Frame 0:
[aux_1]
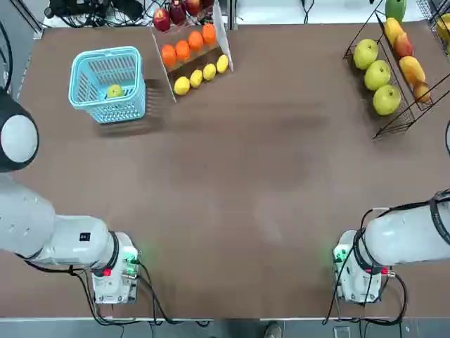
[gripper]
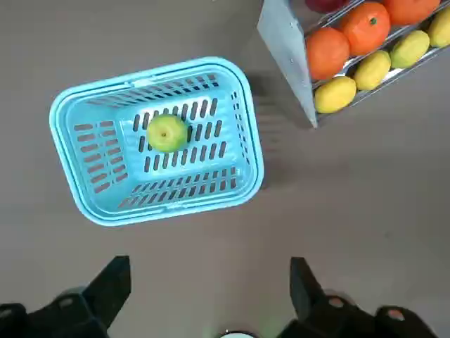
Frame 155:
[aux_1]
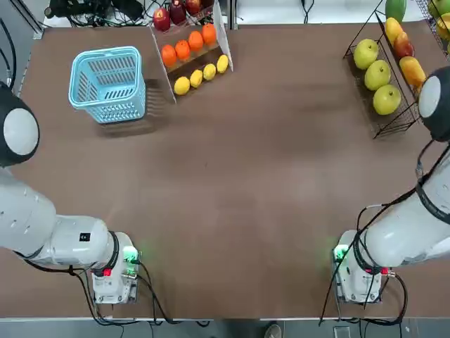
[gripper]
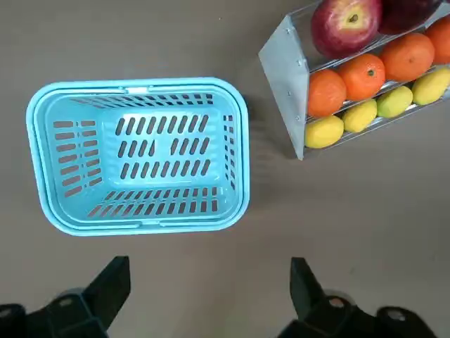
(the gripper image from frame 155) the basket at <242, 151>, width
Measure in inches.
12.8 inches
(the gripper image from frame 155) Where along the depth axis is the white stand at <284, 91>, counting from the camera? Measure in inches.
19.4 inches
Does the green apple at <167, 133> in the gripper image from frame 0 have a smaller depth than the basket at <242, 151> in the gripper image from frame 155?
nope
